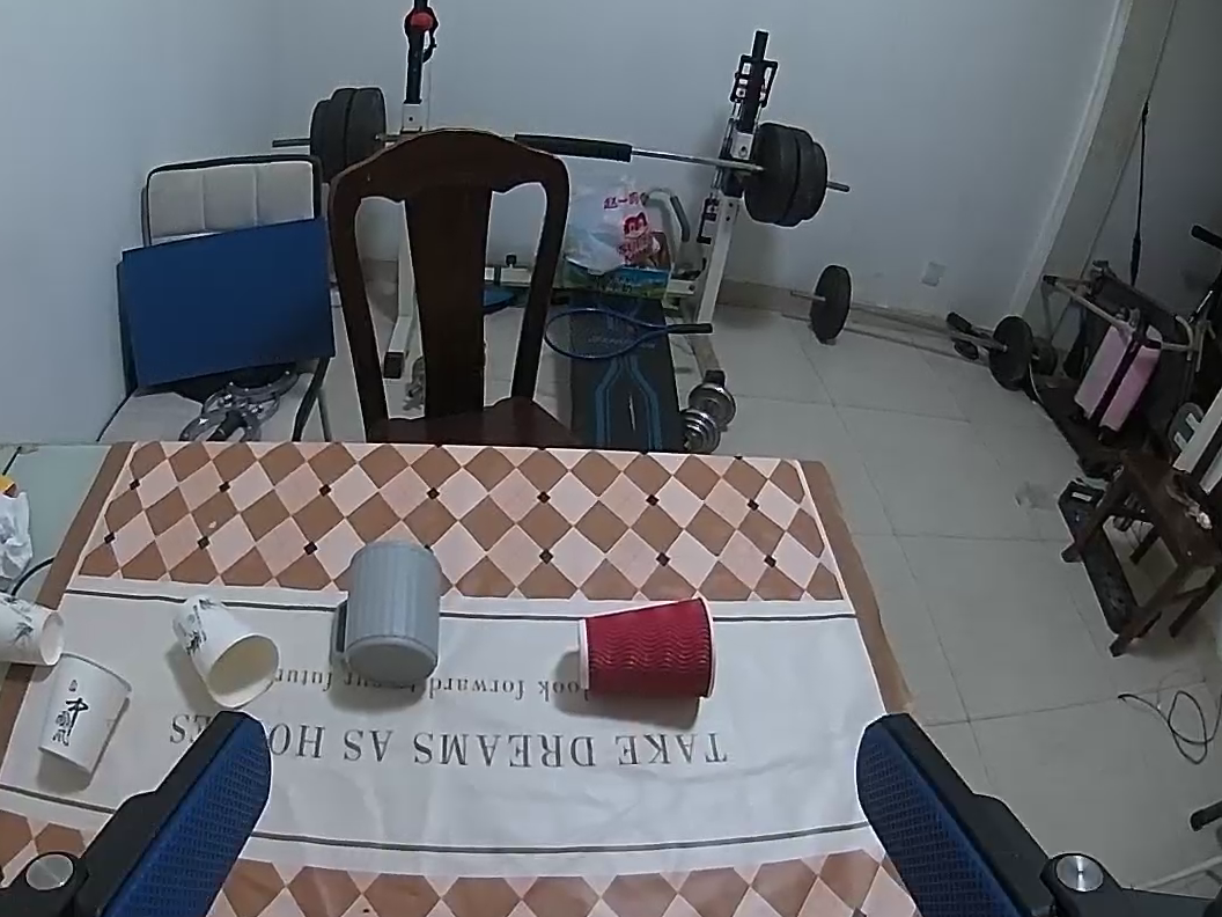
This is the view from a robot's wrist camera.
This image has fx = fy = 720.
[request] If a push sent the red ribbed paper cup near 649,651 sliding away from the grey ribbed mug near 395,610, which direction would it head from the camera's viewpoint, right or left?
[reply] Right
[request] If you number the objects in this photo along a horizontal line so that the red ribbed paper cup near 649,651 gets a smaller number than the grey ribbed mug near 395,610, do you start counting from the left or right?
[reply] Right
